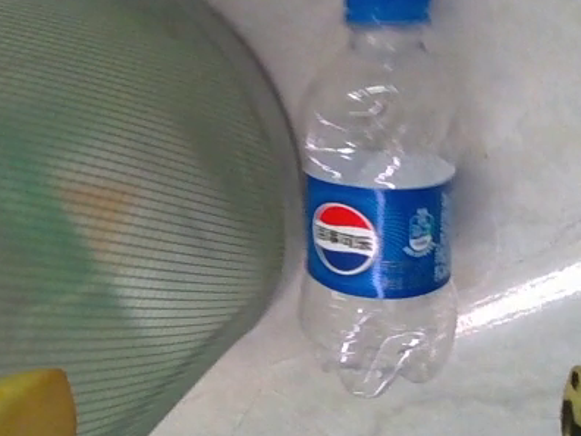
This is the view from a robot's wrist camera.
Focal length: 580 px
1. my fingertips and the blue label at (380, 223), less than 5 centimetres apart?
No
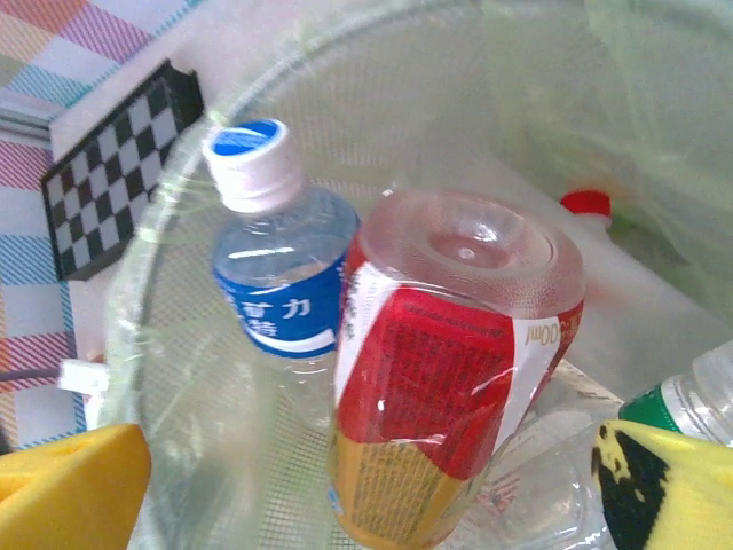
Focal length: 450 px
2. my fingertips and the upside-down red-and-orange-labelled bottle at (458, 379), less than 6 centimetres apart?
Yes
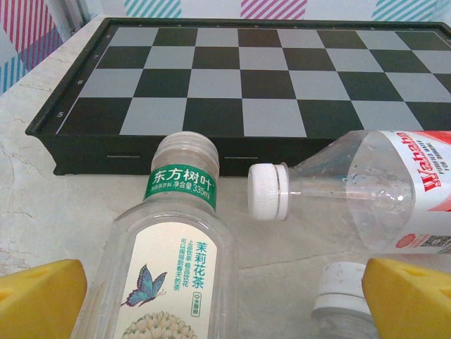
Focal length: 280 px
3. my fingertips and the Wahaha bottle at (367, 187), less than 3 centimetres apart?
No
